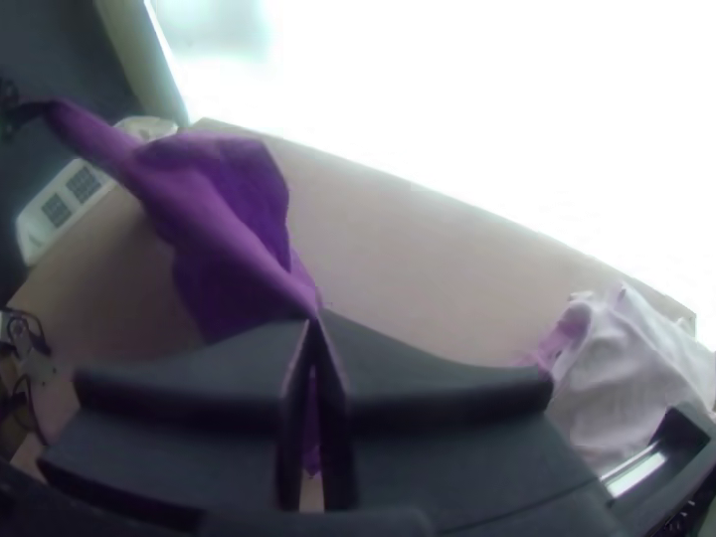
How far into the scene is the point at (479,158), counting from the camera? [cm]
about 62.4 cm
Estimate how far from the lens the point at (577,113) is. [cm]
about 43.9 cm
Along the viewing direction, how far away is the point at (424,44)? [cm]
about 50.1 cm
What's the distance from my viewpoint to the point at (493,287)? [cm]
about 45.1 cm
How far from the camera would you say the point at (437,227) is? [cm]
about 51.5 cm
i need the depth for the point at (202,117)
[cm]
about 77.4 cm
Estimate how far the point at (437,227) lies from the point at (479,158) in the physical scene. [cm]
about 22.2 cm
